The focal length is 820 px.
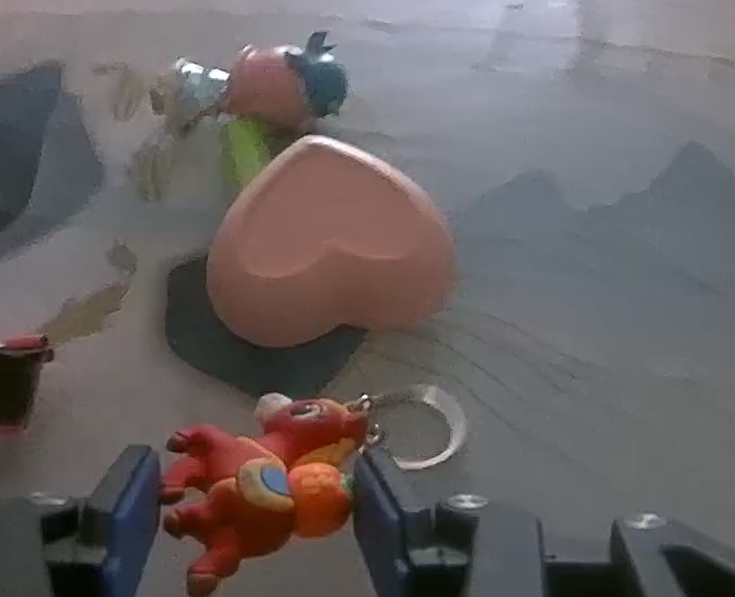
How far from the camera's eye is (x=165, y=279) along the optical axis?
0.270m

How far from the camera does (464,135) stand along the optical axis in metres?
0.309

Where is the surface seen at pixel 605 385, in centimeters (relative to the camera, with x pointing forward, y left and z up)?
(23.3, -7.0, -2.5)

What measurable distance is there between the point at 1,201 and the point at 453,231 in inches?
6.96

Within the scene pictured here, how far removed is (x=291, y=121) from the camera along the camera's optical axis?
30.3 cm

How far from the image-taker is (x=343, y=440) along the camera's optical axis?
15.6 cm

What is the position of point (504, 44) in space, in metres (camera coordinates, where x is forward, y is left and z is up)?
(0.349, -0.063, 0.111)

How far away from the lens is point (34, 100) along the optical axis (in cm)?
34.8

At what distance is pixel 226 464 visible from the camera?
142mm

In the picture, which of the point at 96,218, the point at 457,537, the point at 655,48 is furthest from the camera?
the point at 655,48

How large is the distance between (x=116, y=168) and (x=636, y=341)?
0.669 feet

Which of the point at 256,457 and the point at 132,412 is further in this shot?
the point at 132,412

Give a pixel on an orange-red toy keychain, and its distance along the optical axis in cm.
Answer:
[265, 493], 13.4 cm

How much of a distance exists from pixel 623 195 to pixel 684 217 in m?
0.024

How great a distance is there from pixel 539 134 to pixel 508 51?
6.0cm

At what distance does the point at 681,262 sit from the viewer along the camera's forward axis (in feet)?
0.858

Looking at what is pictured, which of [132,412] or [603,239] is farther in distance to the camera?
[603,239]

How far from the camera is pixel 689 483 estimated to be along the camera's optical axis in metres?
0.210
